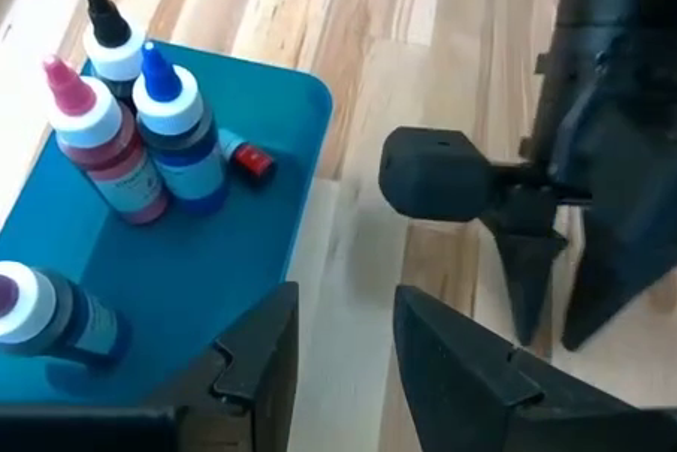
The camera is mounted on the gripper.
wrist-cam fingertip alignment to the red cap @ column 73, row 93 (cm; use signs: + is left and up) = (10.2, 3.9)
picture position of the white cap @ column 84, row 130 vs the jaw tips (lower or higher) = higher
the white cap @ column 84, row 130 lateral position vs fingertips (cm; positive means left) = 10.2
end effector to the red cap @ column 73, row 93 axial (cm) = 9.5
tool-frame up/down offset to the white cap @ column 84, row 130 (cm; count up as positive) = 2.4
